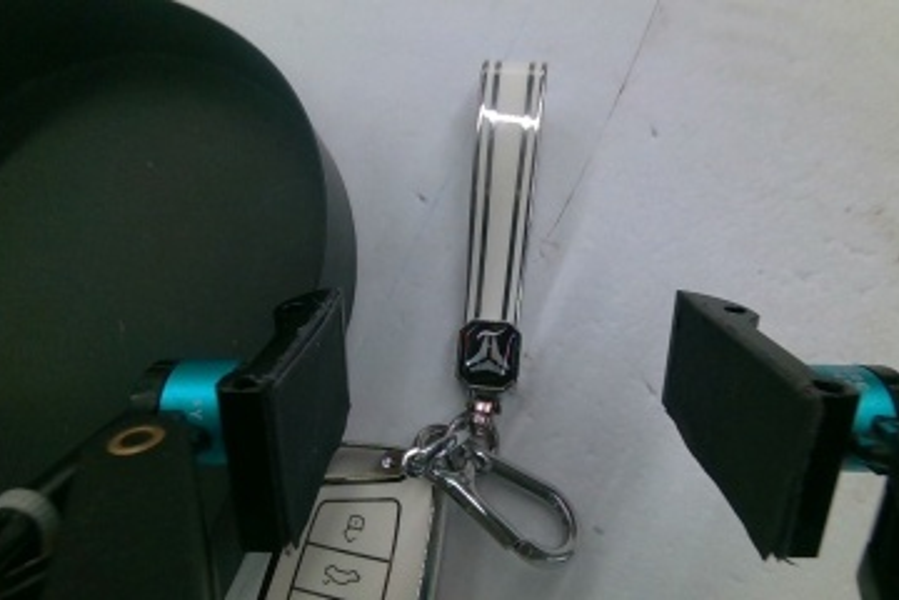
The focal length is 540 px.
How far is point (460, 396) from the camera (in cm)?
14.7
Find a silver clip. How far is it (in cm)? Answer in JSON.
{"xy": [445, 458], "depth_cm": 12.9}
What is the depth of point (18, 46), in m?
0.165
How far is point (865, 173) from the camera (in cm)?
15.3
